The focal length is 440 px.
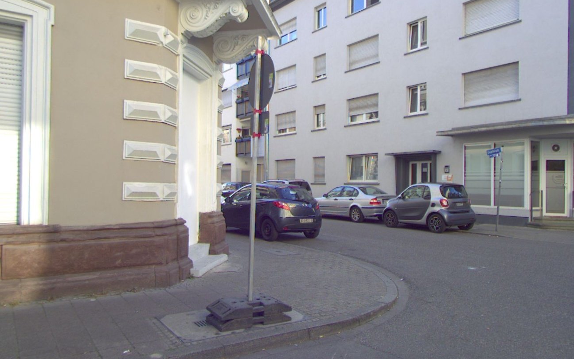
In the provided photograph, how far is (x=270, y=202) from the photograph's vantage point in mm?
11157

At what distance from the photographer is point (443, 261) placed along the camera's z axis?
28.0 ft

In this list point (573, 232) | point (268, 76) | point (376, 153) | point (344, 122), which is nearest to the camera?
point (268, 76)

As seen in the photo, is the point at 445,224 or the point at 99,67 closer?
the point at 99,67

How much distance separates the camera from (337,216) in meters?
17.9

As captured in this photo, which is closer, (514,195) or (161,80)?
(161,80)

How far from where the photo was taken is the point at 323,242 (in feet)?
35.5

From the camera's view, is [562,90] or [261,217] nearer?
[261,217]

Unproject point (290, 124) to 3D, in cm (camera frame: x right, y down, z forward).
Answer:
(23, -329, 2725)

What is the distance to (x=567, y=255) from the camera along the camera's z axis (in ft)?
30.3

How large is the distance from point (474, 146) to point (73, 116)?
15.4 m

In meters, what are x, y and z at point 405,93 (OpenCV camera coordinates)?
(5.29, -3.71, 19.87)

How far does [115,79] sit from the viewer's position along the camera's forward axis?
5.78 metres

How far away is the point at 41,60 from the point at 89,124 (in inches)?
36.0

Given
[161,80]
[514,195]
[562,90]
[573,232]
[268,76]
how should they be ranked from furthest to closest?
[514,195] > [562,90] > [573,232] > [161,80] > [268,76]

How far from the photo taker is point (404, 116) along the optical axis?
19.7 meters

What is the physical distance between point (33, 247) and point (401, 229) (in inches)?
413

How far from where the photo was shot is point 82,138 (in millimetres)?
5551

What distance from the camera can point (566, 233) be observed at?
1352 centimetres

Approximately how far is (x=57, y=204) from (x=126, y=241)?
966 mm

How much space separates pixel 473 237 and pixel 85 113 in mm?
10217

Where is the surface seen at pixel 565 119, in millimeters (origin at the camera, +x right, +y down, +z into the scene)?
(8738, -1818, 14185)

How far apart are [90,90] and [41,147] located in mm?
926
